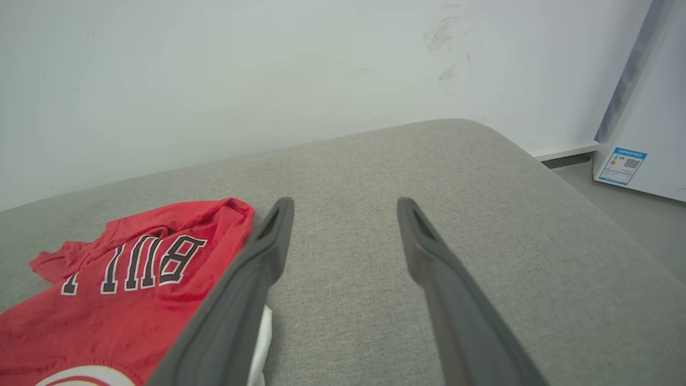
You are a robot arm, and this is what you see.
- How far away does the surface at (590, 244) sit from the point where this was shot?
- 0.248 m
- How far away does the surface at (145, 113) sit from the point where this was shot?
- 0.615 m
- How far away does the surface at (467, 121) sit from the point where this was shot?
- 0.496 m
